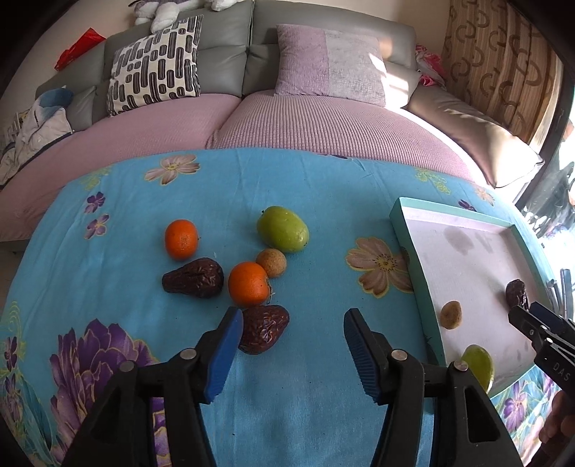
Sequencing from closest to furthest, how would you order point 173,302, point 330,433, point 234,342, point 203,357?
point 203,357 → point 234,342 → point 330,433 → point 173,302

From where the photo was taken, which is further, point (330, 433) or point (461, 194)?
point (461, 194)

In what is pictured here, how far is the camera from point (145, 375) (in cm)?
6.1

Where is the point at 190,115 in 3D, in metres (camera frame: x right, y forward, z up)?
(-0.268, 0.456, 0.367)

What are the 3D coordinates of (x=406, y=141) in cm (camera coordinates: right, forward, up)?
(26.7, 41.4, 26.0)

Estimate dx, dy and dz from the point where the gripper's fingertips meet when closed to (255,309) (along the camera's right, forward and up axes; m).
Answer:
(-0.024, 0.017, -0.004)

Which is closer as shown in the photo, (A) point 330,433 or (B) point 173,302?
(A) point 330,433

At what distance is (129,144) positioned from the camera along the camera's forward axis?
353mm

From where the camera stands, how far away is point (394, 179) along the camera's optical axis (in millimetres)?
307

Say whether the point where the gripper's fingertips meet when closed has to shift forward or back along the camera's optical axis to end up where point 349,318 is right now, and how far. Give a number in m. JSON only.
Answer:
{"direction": "back", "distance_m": 0.028}

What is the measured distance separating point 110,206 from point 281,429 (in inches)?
12.98

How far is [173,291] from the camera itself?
16.8cm

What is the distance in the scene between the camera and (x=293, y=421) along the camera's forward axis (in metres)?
0.122

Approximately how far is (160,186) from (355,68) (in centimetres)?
69.7

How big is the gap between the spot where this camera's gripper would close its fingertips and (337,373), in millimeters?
67

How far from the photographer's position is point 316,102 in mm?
499

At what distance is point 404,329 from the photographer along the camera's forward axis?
0.171 meters

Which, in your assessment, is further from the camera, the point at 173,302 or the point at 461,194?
the point at 461,194

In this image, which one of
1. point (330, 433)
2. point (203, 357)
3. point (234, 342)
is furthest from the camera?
point (330, 433)

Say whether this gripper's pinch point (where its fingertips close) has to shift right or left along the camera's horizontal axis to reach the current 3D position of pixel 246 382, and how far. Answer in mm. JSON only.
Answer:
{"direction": "left", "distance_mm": 32}

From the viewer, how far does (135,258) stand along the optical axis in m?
0.189

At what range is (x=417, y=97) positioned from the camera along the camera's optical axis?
26.32 inches

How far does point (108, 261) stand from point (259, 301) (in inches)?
7.05

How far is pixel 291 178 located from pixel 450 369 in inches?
10.66

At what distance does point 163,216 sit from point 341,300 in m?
0.213

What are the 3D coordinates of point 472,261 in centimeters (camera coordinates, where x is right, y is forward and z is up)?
(24.1, 22.1, -1.1)

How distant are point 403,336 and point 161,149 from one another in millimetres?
499
